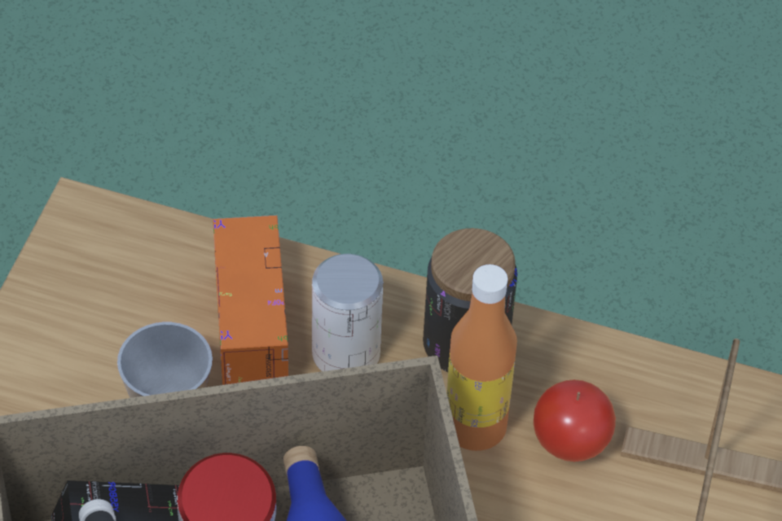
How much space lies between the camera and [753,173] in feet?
11.51

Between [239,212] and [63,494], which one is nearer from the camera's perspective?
[63,494]

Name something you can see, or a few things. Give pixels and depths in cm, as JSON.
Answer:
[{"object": "can", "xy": [346, 313], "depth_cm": 217.9}, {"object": "bottle", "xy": [482, 364], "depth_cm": 211.4}]

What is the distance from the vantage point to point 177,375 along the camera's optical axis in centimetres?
225.2

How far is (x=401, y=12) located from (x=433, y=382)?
169.4 centimetres

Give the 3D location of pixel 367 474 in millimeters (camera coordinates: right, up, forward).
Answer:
(-22, -200, 2203)

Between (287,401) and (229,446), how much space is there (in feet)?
0.26

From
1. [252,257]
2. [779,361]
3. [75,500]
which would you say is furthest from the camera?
[779,361]

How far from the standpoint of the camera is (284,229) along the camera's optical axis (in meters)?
3.42

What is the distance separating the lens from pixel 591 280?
337.8cm

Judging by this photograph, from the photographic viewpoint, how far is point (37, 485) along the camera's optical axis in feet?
6.94

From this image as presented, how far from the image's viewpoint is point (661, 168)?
351.0cm

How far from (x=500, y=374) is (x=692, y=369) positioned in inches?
9.85

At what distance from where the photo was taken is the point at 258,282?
2.23 m

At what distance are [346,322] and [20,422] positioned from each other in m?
0.33

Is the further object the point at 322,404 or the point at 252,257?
the point at 252,257

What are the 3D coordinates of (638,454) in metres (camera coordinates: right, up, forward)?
(0.233, -0.183, 2.215)

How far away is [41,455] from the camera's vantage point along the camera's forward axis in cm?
207.7
